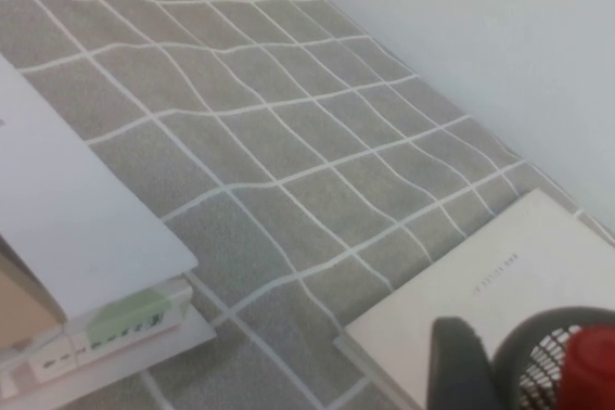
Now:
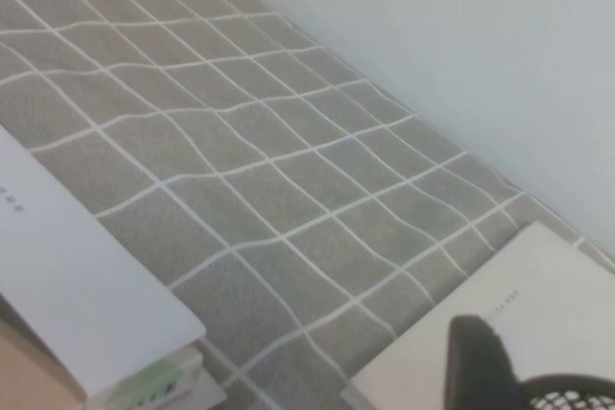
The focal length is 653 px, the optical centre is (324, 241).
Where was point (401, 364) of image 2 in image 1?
[397, 317]
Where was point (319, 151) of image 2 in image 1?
[318, 101]
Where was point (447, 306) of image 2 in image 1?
[445, 264]
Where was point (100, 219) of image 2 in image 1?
[90, 146]
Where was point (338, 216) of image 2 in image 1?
[337, 167]
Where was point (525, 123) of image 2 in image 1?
[531, 88]
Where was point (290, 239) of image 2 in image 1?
[286, 185]
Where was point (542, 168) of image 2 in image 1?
[545, 137]
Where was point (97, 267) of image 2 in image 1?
[82, 188]
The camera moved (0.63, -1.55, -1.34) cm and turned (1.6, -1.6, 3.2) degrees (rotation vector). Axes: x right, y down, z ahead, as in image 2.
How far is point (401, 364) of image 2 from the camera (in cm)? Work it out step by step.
Match in image 1: (397, 317)
Lens distortion: small
Without the rotation = (397, 317) rotated by (-1.6, 1.6, -3.2) degrees = (420, 331)
Shift in y = 331 - 364 = -33 px
Pixels from centre = 331 - 241 = 90 px
Depth = (focal length * move down - pixels from centre * move ahead) / shift = (653 * (-1.55) - 90 * (-1.34)) / (-33) = (-1012.15 - (-120.6)) / (-33) = -891.55 / (-33) = 27.0 cm
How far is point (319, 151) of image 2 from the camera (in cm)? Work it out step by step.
Match in image 1: (318, 101)
Lens distortion: small
Without the rotation = (318, 101) rotated by (-1.6, 1.6, -3.2) degrees = (329, 120)
Shift in y = 120 - 151 = -31 px
Pixels from centre = 120 - 241 = -121 px
Depth = (focal length * move down - pixels from centre * move ahead) / shift = (653 * (-1.55) - (-121) * (-1.34)) / (-31) = (-1012.15 - 162.14) / (-31) = -1174.29 / (-31) = 37.9 cm
